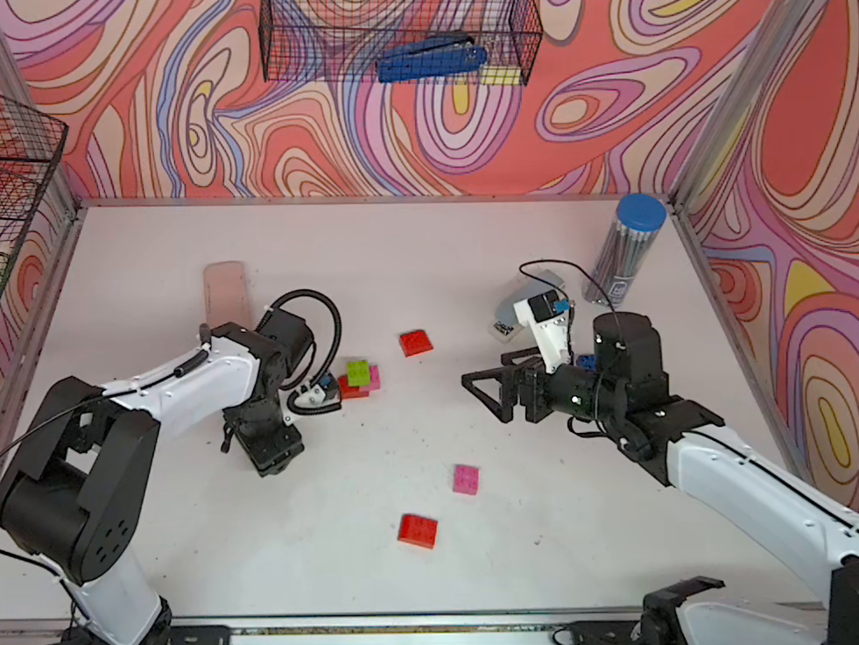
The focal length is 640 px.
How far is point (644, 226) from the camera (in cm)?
93.6
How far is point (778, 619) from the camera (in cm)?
54.1
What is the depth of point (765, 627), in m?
0.545
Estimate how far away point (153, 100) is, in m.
1.101
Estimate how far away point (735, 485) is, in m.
0.539
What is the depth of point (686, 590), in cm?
66.5
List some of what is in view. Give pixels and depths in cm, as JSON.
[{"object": "blue capped clear cylinder", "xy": [641, 216], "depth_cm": 92.9}, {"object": "grey small case", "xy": [499, 330], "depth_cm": 102.9}, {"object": "red lego brick", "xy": [414, 343], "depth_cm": 100.4}, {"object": "magenta lego brick", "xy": [468, 479], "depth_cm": 87.4}, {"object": "red lego brick", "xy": [421, 531], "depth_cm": 83.1}]
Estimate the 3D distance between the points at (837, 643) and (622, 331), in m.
0.301
